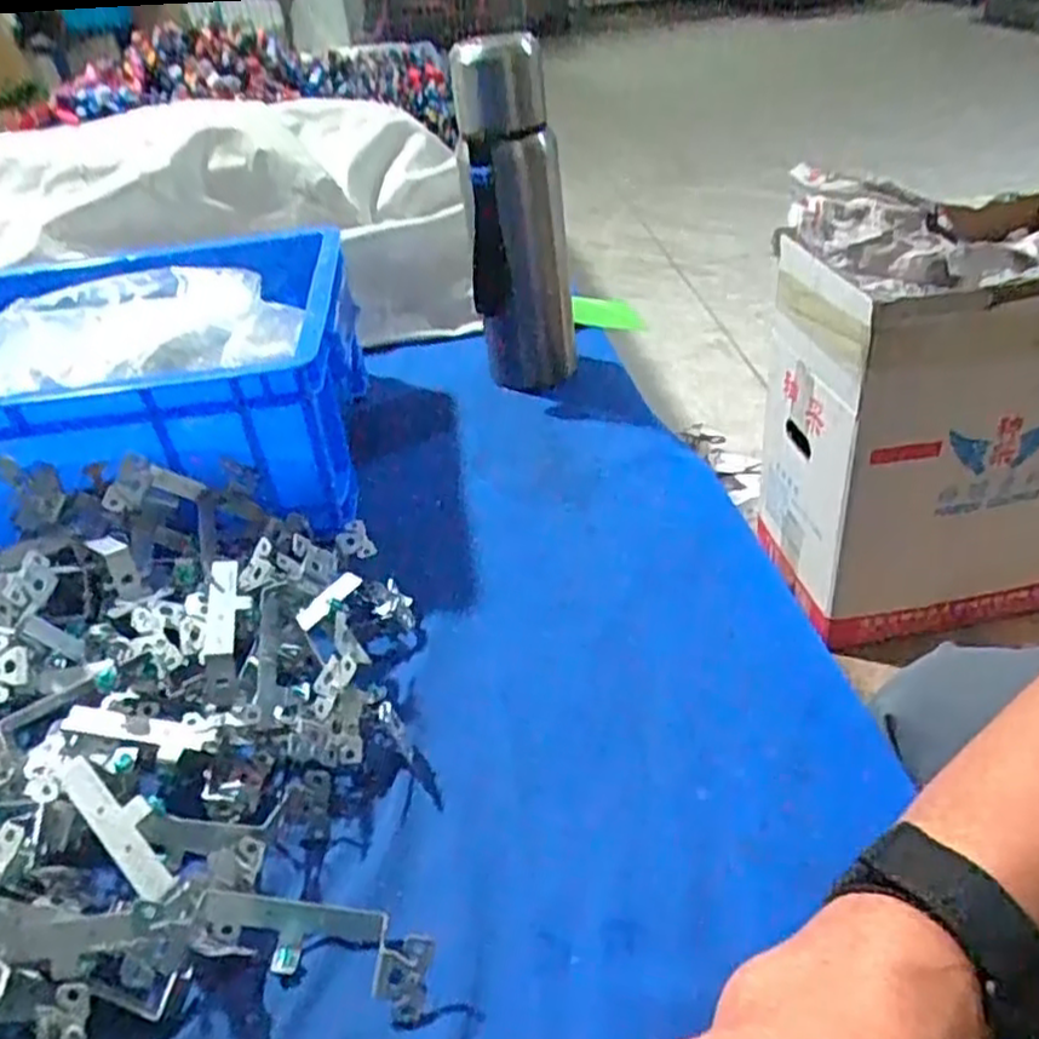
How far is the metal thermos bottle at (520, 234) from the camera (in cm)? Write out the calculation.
Edge pixels: (498, 33), (536, 393)
Physical span ≈ 27.1 cm
Span in the image = sqrt((536 - 498)^2 + (393 - 33)^2) = 362 px
Focal length ≈ 820 px
Distance from the camera = focal length * physical span / span in the image = 820 * 27.1 / 362 = 61.4 cm
